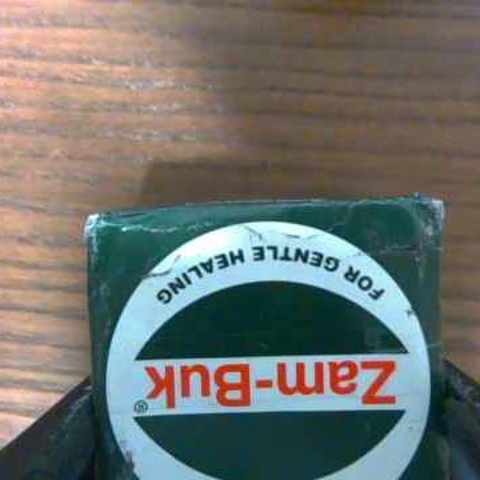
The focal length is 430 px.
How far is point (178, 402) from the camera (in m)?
0.07
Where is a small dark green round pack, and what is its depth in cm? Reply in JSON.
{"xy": [267, 371], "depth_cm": 7.2}
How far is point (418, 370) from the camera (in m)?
0.07
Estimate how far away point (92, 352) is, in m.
0.07
